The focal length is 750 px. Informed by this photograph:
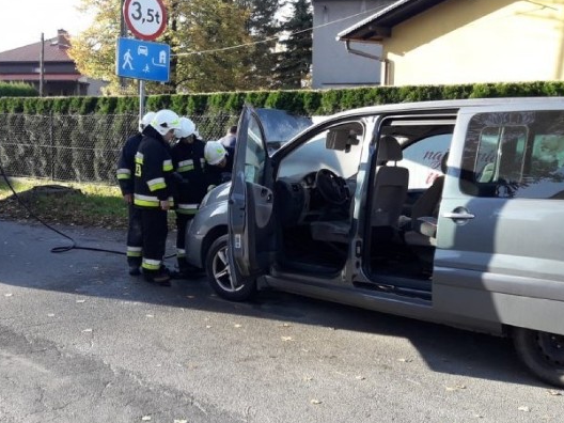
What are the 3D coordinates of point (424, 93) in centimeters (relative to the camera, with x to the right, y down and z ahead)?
(224, -186, 1195)

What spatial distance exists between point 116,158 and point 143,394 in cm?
1198

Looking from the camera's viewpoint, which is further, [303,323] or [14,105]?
[14,105]

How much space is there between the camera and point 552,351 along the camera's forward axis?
16.3 feet

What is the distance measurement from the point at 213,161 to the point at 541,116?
13.3ft

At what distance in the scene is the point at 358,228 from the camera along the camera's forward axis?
582 centimetres

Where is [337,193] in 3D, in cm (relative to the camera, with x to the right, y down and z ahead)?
(51, -16, 705)

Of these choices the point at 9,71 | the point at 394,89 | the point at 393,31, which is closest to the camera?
the point at 394,89

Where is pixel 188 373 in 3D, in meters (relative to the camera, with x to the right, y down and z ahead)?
(-0.63, 1.09, 5.02)

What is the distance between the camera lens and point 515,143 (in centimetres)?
497

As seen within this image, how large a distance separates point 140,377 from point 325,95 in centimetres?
898

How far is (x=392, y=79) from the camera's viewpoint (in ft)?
58.6

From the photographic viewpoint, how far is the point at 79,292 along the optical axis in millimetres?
7298

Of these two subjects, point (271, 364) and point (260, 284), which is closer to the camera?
point (271, 364)

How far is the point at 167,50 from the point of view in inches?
400

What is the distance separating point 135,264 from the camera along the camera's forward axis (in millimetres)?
8105

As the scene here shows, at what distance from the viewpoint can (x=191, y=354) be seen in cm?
545

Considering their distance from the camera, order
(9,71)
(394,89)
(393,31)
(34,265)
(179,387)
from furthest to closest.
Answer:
(9,71) > (393,31) > (394,89) > (34,265) > (179,387)

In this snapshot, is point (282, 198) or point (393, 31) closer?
point (282, 198)

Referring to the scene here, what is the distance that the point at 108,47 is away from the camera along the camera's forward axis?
30.0 metres

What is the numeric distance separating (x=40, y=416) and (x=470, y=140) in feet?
10.8

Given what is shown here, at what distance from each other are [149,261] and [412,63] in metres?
11.2

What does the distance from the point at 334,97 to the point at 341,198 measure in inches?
246
